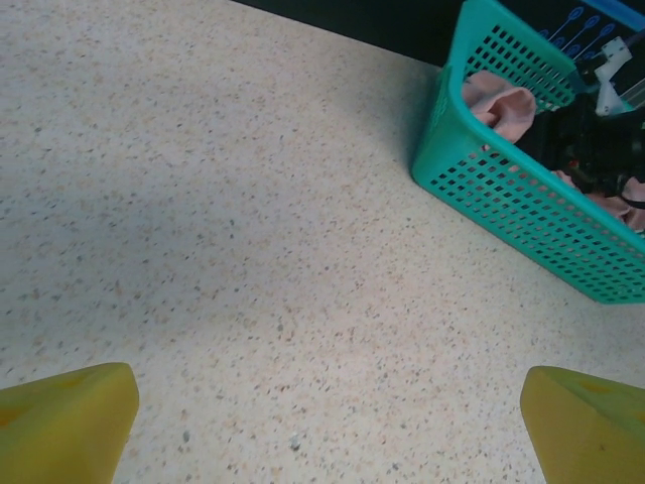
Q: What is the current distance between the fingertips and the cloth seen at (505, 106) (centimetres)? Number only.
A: 38.7
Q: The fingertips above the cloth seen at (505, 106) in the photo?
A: no
